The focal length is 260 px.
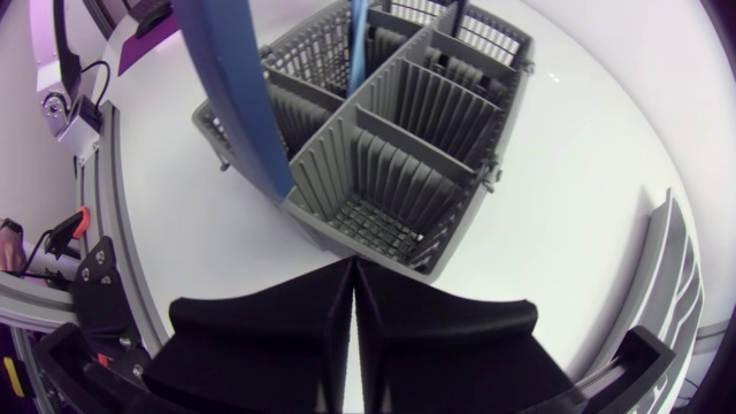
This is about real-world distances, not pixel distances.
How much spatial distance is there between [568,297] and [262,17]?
23.12 inches

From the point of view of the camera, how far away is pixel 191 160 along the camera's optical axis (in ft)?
0.82

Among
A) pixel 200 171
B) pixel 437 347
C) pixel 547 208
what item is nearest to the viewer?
pixel 437 347

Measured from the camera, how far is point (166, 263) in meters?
0.21

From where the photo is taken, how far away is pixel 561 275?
0.632ft

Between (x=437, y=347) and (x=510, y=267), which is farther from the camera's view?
(x=510, y=267)

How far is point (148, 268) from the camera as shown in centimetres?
20.3

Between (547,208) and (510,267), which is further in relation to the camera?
(547,208)

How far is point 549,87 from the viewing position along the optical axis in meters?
0.29

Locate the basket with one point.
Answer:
[391, 150]

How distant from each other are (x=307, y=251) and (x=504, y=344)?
18.9cm

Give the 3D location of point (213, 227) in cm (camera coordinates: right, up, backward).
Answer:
(-13.7, -3.2, -22.1)

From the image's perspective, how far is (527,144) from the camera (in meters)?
0.25

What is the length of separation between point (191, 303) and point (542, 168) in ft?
1.03

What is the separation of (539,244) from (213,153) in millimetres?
349

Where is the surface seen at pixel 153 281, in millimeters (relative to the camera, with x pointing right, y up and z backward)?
(-210, -90, -198)

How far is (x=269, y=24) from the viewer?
13.74 inches

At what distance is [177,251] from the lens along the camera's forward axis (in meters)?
0.21

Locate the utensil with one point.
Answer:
(359, 33)
